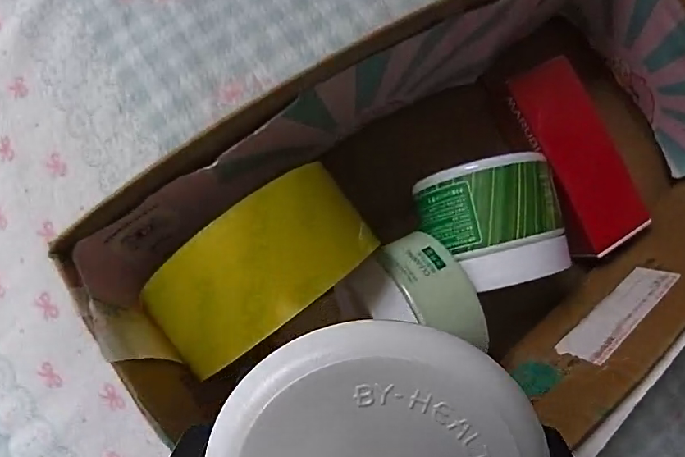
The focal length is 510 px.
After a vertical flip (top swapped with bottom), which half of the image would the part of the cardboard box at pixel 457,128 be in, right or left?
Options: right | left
right

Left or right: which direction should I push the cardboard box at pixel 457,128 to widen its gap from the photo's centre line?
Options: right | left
right

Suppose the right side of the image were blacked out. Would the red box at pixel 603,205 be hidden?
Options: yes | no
yes

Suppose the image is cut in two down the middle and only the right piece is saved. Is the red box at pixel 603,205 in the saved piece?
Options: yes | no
yes

